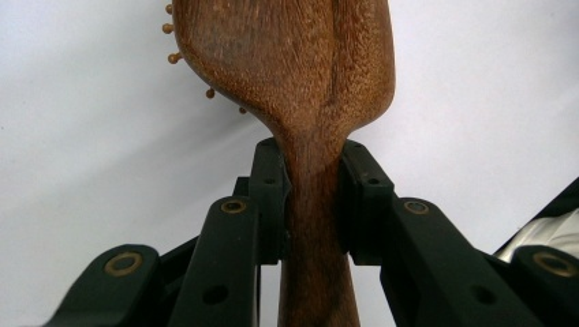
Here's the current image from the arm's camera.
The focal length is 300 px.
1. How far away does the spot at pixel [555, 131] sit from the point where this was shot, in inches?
Approx. 9.1 inches
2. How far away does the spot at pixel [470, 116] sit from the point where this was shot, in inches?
Approx. 8.2 inches
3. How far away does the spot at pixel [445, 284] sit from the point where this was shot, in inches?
Approx. 1.9 inches
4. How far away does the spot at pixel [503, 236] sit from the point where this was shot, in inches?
Approx. 8.4 inches
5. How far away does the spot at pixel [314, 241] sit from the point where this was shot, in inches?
Approx. 3.2 inches
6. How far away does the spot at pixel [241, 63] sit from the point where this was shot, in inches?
Approx. 3.3 inches
